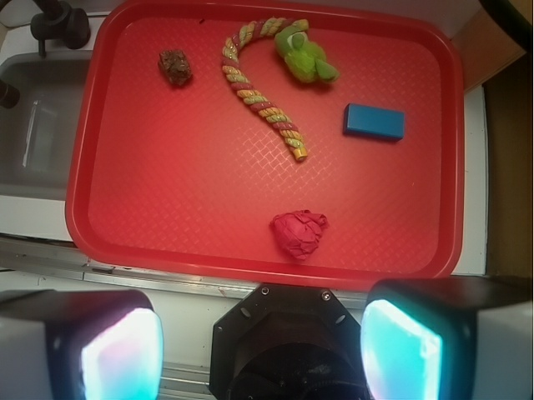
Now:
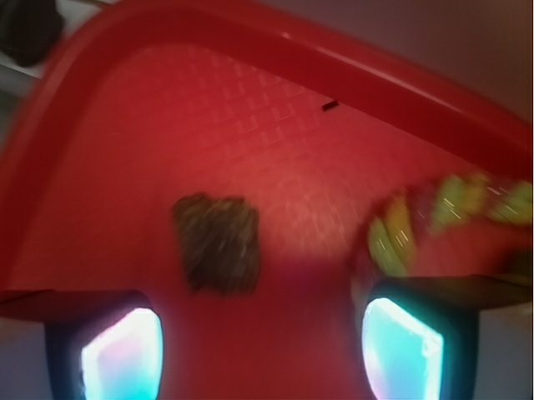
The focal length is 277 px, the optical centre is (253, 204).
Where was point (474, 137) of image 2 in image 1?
[252, 11]
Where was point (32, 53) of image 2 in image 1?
[81, 41]
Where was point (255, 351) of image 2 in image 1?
[201, 109]
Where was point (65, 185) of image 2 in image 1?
[113, 80]
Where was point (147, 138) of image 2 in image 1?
[139, 54]
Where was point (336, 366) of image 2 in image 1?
[232, 104]
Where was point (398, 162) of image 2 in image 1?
[231, 31]
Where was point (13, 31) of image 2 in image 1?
[71, 33]
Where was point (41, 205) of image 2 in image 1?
[106, 90]
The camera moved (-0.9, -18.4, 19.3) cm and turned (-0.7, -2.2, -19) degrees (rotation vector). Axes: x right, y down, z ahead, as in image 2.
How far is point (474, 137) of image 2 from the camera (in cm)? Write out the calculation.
Same point in image 1: (252, 11)
Lens distortion: too large to triangulate
Estimated depth ≈ 10.7 cm
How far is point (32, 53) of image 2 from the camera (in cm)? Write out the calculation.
Same point in image 1: (81, 41)
Lens distortion: too large to triangulate
Estimated depth ≈ 12.7 cm
